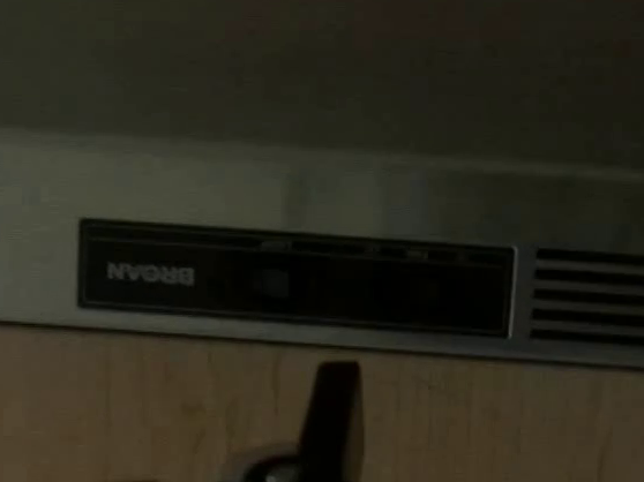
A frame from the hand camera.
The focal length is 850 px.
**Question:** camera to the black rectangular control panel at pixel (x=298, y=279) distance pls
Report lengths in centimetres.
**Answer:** Estimated at 27.8 centimetres.

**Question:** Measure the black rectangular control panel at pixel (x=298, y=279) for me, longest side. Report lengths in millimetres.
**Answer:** It measures roughly 143 millimetres.

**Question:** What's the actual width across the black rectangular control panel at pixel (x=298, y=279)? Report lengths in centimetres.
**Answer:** I'd estimate 2.9 centimetres.

